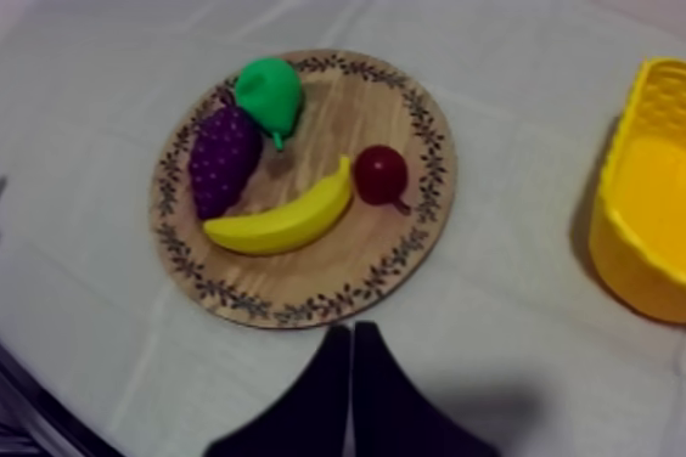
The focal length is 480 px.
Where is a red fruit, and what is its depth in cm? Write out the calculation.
Position in the image: (382, 173)
Endpoints: (380, 145), (382, 203)
Apparent size = √((382 − 380)² + (203 − 145)²) = 58 px
Real size ≈ 5.1 cm
Depth = focal length × real size / apparent size = 480 × 5.1 / 58 = 42.2 cm
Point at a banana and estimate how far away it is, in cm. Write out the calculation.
Position in the image: (276, 230)
Endpoints: (224, 247), (350, 187)
Apparent size = √((350 − 224)² + (247 − 187)²) = 140 px
Real size ≈ 12.4 cm
Depth = focal length × real size / apparent size = 480 × 12.4 / 140 = 42.5 cm
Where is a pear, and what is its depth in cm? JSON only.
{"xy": [268, 84], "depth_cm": 43.5}
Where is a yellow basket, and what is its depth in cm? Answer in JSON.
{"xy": [676, 224], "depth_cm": 39.3}
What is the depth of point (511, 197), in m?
0.425
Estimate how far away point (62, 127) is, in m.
0.532
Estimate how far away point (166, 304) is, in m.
0.416
